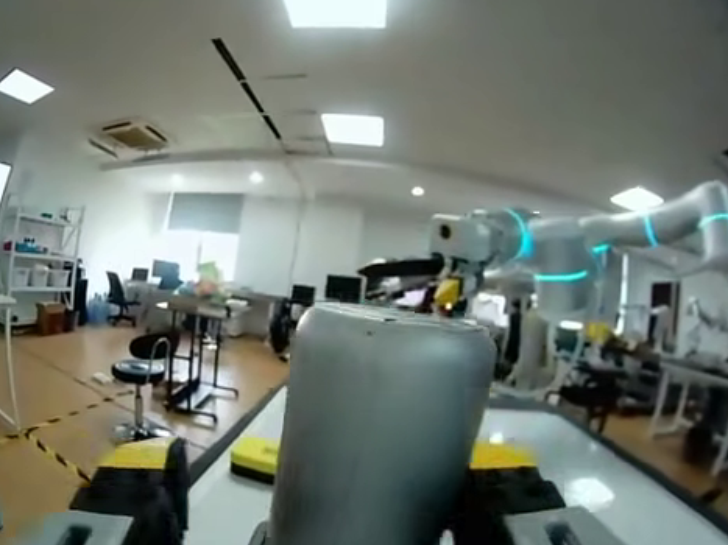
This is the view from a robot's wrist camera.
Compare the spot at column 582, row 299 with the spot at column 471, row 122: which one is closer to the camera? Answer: The spot at column 582, row 299
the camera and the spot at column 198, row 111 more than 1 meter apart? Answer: Yes
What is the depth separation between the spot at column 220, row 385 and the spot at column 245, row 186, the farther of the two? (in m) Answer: Approximately 2.12 meters
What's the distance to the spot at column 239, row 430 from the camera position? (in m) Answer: Approximately 0.39 meters
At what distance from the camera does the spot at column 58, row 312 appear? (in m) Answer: Approximately 2.74 meters
